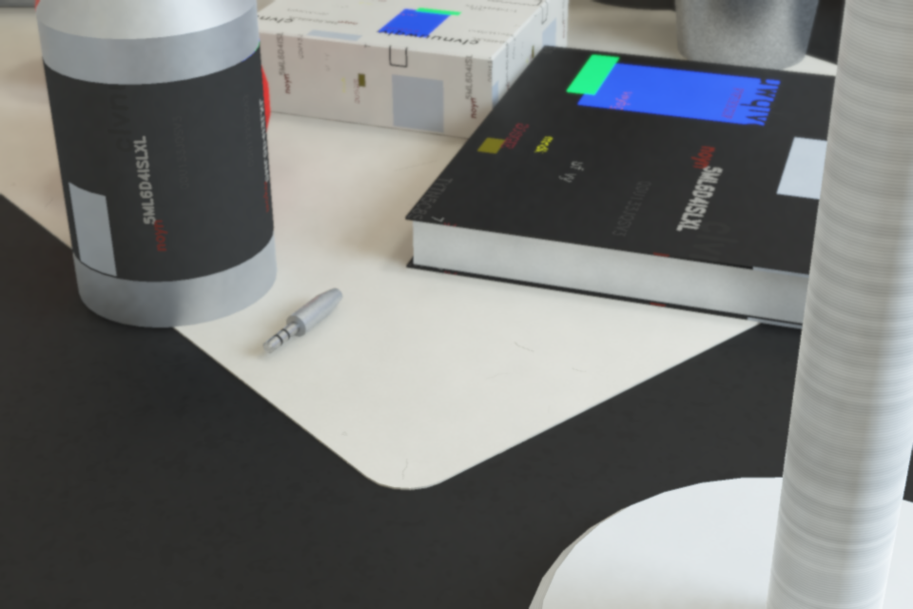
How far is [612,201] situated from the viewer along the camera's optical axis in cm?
44.6

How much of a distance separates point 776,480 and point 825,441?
8.3 cm

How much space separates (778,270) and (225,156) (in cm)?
15.8

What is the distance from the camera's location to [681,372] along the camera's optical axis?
15.53 inches

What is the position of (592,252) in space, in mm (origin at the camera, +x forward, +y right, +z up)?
(425, 40, 15)

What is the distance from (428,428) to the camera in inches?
14.60

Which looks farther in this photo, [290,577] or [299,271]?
[299,271]

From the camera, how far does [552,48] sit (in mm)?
567

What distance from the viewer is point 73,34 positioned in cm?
37.6

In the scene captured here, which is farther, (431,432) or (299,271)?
(299,271)

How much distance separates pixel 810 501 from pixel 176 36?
210 mm

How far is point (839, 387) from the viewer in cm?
24.2

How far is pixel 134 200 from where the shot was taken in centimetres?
39.6

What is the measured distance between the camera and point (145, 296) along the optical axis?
0.411 metres

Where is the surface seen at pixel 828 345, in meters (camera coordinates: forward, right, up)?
(0.240, 0.062, -0.007)

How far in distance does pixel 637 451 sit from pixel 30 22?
16.13 inches

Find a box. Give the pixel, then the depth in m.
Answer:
[402,58], 0.526 m

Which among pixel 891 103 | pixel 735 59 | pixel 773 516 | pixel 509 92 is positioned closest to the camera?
pixel 891 103
